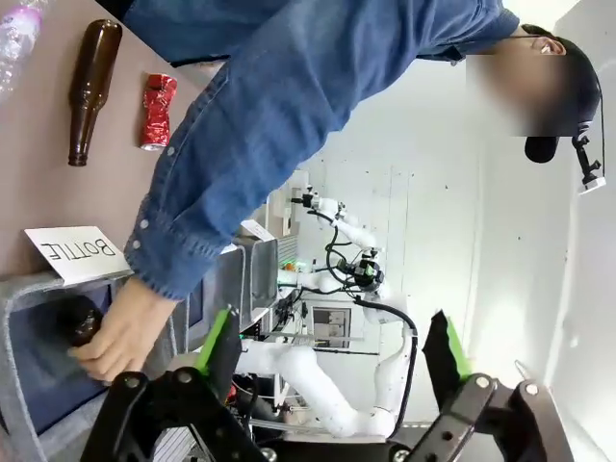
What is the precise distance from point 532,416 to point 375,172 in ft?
11.713

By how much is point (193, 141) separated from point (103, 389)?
410mm

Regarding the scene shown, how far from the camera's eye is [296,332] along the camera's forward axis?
2784mm

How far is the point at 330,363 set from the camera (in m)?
3.594

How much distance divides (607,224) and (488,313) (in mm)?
1906

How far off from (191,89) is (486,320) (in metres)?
3.421

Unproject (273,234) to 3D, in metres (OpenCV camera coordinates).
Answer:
(-0.218, -0.011, 2.199)

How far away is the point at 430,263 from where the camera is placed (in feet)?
11.580

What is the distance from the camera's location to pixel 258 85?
29.6 cm

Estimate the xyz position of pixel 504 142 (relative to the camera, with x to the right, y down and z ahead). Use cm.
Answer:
(178.5, -84.6, 274.6)

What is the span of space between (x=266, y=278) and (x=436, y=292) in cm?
287.0

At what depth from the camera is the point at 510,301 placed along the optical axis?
2635 millimetres

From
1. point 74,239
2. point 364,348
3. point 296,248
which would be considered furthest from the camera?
point 364,348

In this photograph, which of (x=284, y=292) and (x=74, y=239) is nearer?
(x=74, y=239)

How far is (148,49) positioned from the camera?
50.6 centimetres

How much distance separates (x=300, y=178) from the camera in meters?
2.674

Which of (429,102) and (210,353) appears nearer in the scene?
(210,353)

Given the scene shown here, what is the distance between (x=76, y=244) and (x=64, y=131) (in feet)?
0.486

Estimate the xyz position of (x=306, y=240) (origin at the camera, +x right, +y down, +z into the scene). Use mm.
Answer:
(-17, 40, 3492)

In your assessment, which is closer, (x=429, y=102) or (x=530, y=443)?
(x=530, y=443)

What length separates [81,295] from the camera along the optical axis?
1.288 ft

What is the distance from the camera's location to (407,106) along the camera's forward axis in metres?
3.311

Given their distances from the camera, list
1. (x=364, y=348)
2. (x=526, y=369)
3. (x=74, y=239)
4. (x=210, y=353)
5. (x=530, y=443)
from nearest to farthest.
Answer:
(x=530, y=443) < (x=210, y=353) < (x=74, y=239) < (x=526, y=369) < (x=364, y=348)
